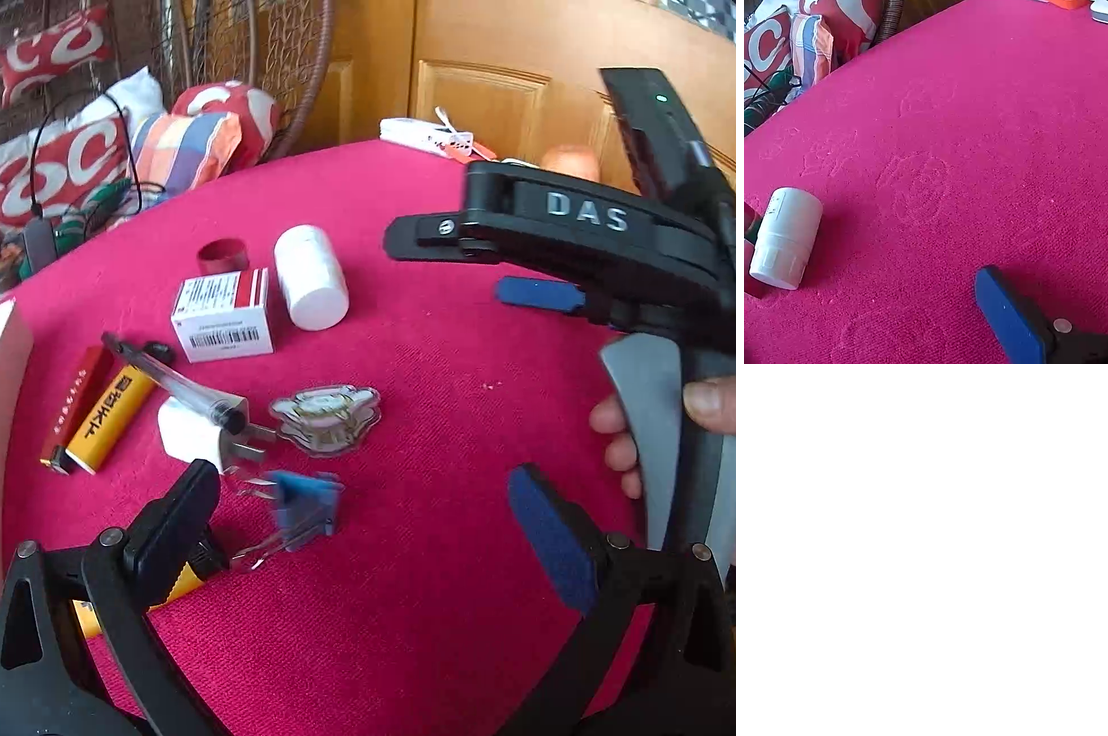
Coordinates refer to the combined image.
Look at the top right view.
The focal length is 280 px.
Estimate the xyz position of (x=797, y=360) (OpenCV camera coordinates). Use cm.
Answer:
(-6.3, 9.8, 11.7)

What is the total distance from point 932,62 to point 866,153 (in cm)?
13.3

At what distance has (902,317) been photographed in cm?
12.2

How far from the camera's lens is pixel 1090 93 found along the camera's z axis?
0.167 metres

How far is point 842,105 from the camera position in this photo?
0.291m

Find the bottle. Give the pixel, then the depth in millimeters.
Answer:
(788, 236), 144 millimeters

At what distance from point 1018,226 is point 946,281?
44mm

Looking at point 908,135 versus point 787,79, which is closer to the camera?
point 908,135

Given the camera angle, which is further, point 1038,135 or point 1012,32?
point 1012,32

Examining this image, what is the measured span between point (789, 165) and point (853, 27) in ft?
0.769

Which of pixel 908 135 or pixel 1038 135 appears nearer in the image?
pixel 1038 135

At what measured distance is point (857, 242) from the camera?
0.162m

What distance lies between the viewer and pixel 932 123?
0.210 metres

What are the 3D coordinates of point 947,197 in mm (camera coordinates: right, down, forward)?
(12, 9, 160)

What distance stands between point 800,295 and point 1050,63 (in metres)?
0.254

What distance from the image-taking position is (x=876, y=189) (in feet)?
0.611

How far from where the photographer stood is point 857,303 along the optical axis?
133mm

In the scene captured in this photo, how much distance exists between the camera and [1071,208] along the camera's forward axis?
0.415 ft
